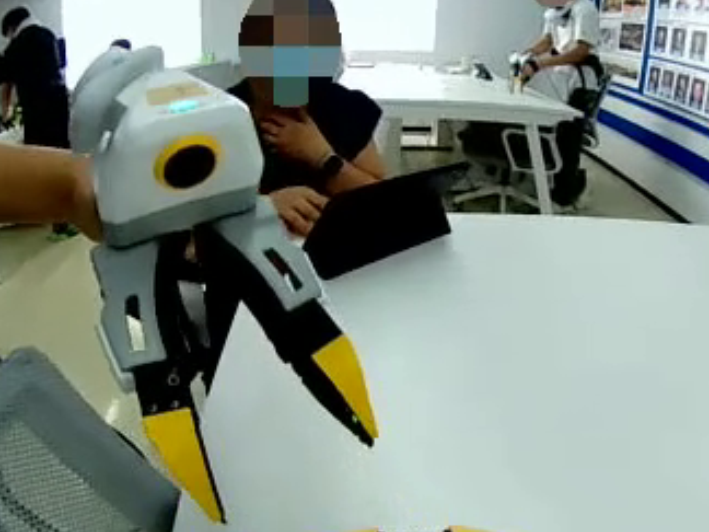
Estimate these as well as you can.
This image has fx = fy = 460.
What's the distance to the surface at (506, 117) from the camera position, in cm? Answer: Estimated at 196.1 cm.
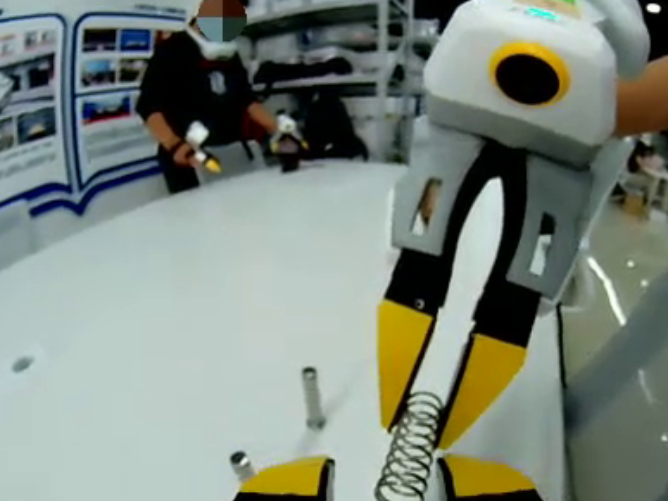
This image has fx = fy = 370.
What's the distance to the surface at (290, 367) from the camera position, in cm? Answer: Estimated at 35.4 cm.
